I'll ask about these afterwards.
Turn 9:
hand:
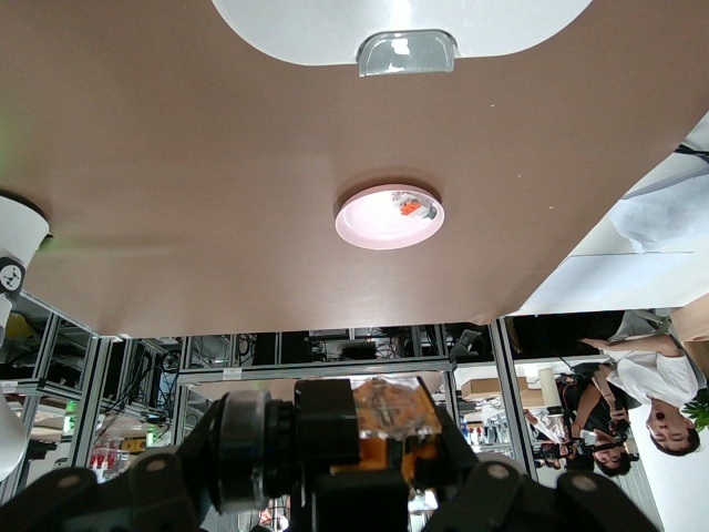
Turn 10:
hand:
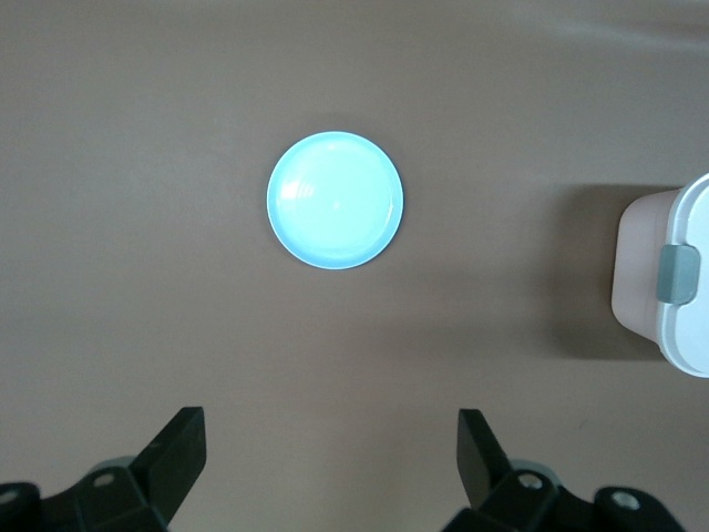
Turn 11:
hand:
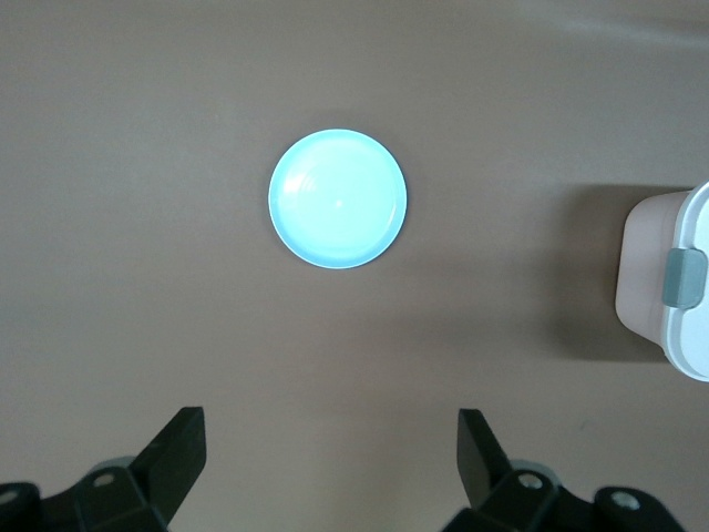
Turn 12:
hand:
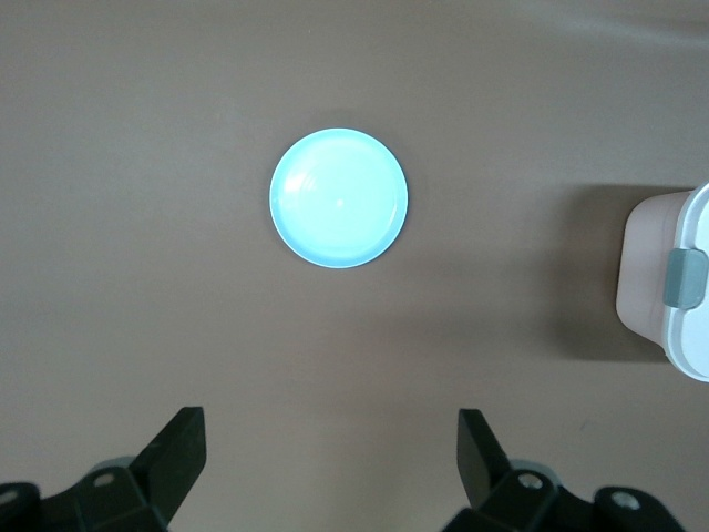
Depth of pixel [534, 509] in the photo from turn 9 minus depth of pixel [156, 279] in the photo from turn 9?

-82 cm.

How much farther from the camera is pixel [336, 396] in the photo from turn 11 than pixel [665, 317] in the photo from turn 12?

15 cm.

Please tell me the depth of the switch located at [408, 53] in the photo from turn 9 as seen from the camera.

28 cm.

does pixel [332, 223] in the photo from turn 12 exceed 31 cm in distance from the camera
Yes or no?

Yes.

